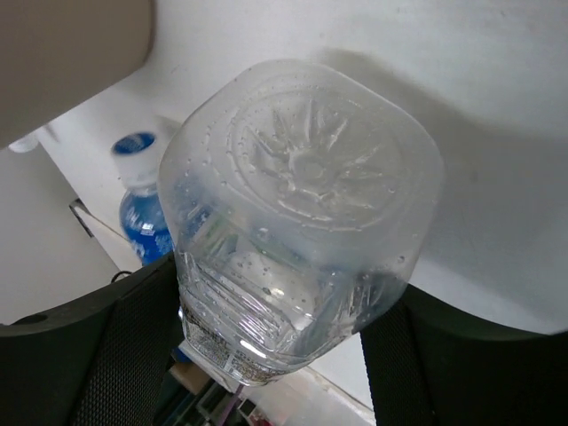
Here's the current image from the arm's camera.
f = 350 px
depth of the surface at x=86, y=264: 722 millimetres
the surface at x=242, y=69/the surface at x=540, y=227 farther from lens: the surface at x=242, y=69
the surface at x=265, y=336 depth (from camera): 98 millimetres
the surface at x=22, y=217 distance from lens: 589 millimetres
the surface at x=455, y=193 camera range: 129 millimetres
